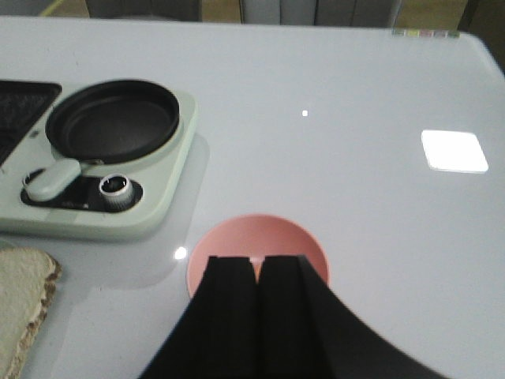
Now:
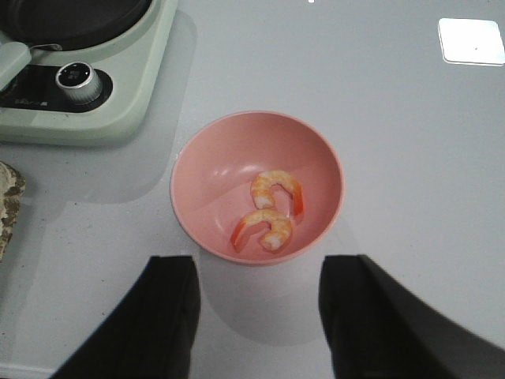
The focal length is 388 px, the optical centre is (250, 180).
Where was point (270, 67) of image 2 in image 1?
[268, 178]
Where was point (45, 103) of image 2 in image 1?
[86, 206]
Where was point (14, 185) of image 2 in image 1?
[53, 271]
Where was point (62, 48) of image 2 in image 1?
[104, 162]
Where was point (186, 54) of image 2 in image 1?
[200, 167]
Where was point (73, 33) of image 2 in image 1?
[114, 151]
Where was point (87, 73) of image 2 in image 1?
[124, 183]
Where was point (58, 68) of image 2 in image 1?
[101, 178]
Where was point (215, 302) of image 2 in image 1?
out of view
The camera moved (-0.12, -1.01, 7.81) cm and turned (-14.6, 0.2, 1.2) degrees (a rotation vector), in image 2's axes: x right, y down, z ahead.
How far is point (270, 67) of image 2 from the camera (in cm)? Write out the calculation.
In image 1: (268, 178)
Lens distortion: small
With the camera's turn undone = (268, 178) rotated by (14.6, -0.2, -1.2) degrees = (266, 76)
Shift in y = 76 - 67 = 9 px, too small to triangulate
Depth ~ 44.0 cm
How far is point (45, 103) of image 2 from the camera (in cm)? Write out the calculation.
In image 1: (86, 206)
Lens distortion: small
With the camera's turn undone = (86, 206) rotated by (14.6, -0.2, -1.2) degrees = (82, 110)
Shift in x = 82 - 45 = 37 px
Pixels from centre = 82 - 250 = -168 px
Depth = (focal length * move right - pixels from centre * move ahead) / shift = (388 * (-0.12) - (-168) * 7.81) / 37 = (-46.56 - (-1312.08)) / 37 = 1265.52 / 37 = 34.2 cm
